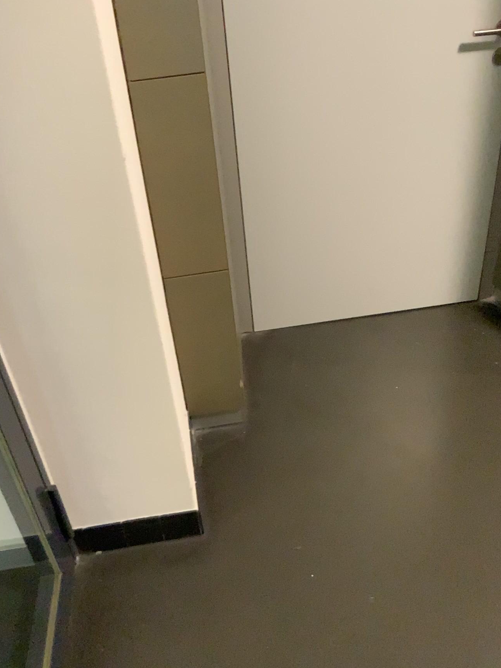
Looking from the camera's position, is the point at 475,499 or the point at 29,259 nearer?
the point at 29,259

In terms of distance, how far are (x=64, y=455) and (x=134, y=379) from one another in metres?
0.28

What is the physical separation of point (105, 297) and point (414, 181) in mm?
1313

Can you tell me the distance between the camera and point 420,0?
1.81 m

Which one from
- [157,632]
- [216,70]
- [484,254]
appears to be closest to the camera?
[157,632]

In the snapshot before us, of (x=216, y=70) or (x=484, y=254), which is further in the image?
(x=484, y=254)

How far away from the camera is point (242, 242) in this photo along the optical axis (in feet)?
7.20

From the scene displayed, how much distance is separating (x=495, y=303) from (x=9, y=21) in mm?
1909

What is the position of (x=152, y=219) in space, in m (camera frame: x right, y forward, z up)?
(-0.25, 1.56, 0.29)

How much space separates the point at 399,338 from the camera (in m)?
2.32

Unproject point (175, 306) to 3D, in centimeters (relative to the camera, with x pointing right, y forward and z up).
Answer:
(-21, 172, 8)

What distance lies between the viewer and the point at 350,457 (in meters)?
1.87

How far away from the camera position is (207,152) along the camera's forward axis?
1493mm

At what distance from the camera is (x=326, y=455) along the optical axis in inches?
74.1

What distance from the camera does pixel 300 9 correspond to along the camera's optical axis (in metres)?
1.77

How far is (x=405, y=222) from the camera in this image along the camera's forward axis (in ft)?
7.32

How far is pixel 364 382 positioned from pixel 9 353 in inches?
48.7

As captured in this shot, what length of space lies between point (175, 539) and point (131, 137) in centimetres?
105

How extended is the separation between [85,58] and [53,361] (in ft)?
2.05

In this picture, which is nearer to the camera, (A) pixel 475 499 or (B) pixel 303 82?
(A) pixel 475 499

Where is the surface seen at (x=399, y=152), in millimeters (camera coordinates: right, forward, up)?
(499, 2068, 608)

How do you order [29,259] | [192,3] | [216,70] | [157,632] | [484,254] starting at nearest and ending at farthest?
[29,259] < [192,3] < [157,632] < [216,70] < [484,254]

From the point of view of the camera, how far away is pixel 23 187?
1.10 metres
